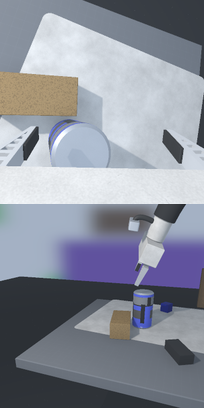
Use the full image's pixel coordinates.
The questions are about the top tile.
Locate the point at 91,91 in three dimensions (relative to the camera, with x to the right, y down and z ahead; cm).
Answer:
(-2.0, -2.2, 32.4)

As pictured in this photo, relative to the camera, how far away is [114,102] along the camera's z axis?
1.106ft

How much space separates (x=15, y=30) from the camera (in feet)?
0.94

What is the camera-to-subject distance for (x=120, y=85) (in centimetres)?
34.3

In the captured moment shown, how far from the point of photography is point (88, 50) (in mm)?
326

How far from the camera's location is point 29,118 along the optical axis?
0.940ft

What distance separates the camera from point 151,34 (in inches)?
14.76

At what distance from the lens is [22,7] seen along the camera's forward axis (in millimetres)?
290

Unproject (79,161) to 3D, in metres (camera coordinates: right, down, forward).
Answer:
(-0.025, 0.061, 0.188)

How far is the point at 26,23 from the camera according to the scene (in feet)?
0.95

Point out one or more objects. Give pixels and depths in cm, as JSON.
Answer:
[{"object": "can", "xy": [78, 145], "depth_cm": 18.9}, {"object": "box", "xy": [32, 95], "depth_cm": 24.3}]
